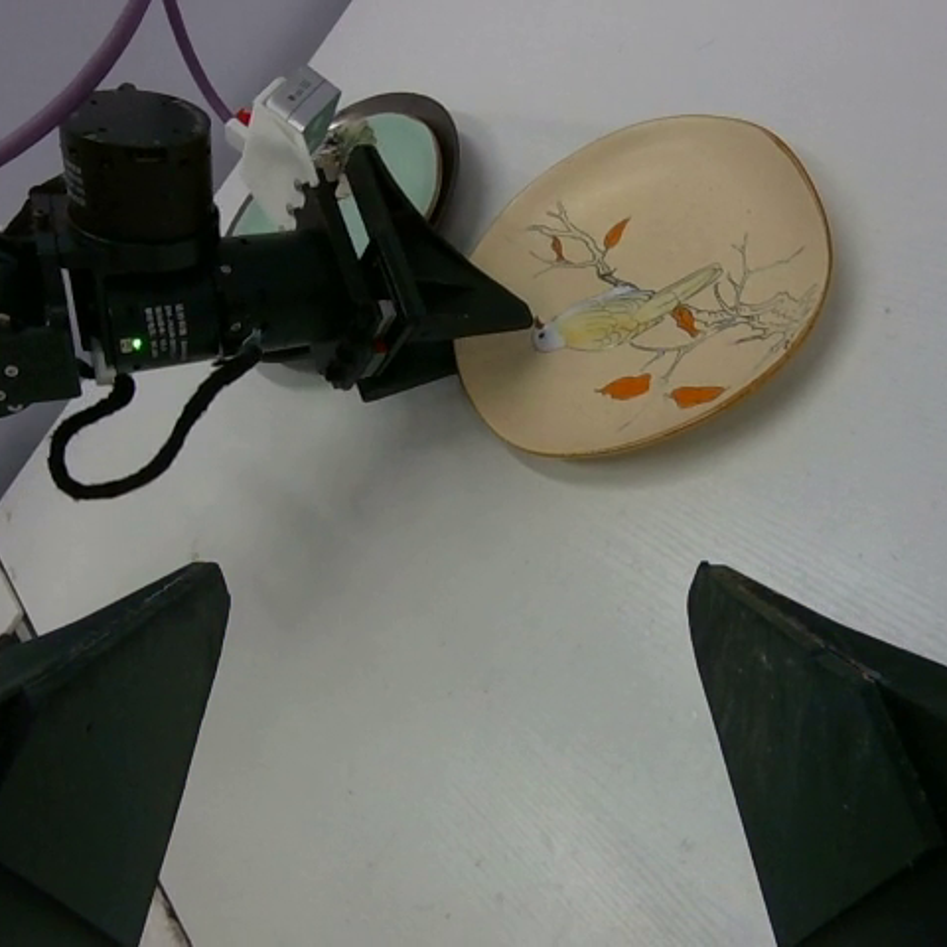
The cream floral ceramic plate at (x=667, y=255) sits 40.2 cm from the camera.
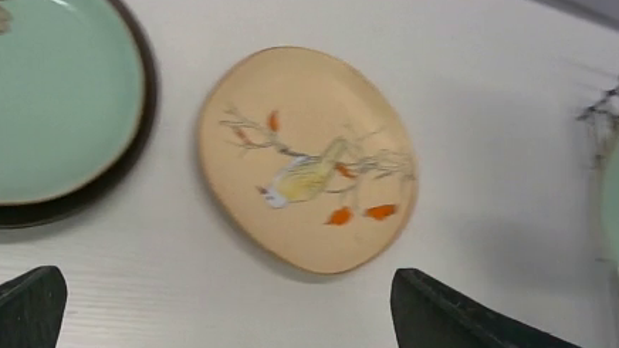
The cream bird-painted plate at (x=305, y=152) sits 48.2 cm from the camera.
